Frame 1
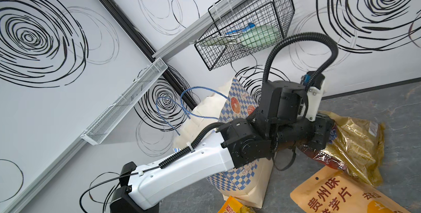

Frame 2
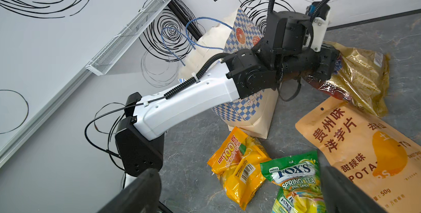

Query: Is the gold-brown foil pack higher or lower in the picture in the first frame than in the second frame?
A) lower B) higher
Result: A)
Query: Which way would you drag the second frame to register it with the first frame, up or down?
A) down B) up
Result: A)
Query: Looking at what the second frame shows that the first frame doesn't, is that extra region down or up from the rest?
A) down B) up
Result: A)
